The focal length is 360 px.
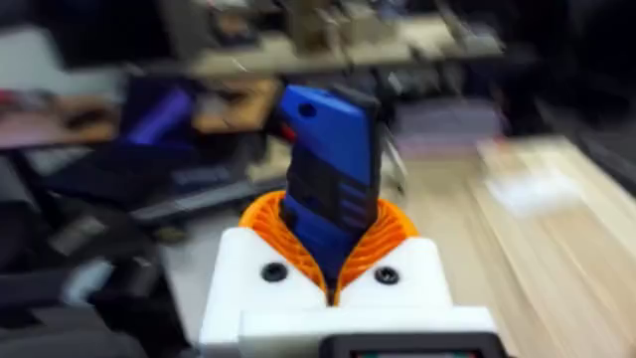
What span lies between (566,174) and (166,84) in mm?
1004

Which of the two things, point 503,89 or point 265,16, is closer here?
point 503,89

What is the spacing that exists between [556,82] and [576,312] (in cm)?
184.6

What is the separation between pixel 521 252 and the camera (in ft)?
1.945

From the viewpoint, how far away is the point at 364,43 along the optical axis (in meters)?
2.171

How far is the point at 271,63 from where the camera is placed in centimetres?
198.5

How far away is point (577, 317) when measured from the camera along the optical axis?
19.19 inches

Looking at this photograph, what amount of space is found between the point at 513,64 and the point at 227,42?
1831 millimetres

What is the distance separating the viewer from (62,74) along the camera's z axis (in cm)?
205.8

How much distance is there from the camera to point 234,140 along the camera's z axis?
1323 mm

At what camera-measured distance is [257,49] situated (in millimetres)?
2287

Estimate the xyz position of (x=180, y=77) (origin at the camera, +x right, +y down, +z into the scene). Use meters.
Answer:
(-0.387, -0.264, 0.991)

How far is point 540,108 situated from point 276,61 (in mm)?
1497

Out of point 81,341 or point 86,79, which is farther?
point 86,79

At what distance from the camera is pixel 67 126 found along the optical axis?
59.70 inches

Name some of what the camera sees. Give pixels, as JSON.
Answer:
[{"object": "blue screwdriver", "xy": [328, 189]}]

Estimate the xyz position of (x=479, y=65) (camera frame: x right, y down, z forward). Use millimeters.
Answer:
(925, -640, 2142)

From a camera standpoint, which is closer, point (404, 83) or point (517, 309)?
point (517, 309)
